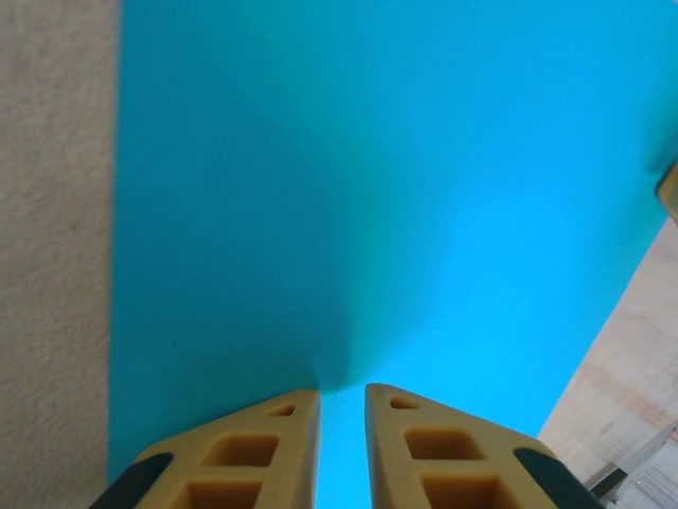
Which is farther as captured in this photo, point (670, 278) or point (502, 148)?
point (670, 278)

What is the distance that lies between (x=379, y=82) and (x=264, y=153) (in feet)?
0.07

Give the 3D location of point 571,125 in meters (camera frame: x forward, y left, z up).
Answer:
(0.100, -0.058, 0.031)

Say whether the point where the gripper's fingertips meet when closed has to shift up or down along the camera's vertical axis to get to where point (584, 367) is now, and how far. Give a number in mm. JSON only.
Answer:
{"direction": "down", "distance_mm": 22}

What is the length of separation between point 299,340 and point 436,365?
52mm

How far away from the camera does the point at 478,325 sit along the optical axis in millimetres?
120

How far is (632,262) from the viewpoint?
16.6 centimetres

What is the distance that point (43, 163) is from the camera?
46 millimetres

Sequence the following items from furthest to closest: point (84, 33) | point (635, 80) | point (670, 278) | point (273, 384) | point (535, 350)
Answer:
1. point (670, 278)
2. point (535, 350)
3. point (635, 80)
4. point (273, 384)
5. point (84, 33)

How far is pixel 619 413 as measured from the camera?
0.30m

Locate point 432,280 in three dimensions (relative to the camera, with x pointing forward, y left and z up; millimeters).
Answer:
(98, -23, -7)

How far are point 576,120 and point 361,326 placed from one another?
7.2cm

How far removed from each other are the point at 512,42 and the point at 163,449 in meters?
0.09

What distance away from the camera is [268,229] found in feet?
0.22

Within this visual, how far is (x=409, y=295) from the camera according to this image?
0.10 metres

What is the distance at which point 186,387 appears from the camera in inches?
2.84

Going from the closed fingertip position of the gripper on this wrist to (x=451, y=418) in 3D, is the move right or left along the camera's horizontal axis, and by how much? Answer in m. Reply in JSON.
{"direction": "right", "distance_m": 0.020}

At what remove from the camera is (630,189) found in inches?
5.27

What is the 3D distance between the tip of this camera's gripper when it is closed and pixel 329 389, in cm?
0.3

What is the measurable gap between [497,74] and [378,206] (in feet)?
0.11

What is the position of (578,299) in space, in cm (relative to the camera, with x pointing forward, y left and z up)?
(15.4, -9.2, -1.8)

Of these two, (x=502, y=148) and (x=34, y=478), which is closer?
(x=34, y=478)

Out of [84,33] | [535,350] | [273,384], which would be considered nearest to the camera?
[84,33]

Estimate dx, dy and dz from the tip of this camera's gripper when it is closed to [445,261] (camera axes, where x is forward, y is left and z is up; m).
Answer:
(0.003, -0.025, 0.032)

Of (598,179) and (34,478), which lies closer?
(34,478)

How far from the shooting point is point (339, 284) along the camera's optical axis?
8.2cm
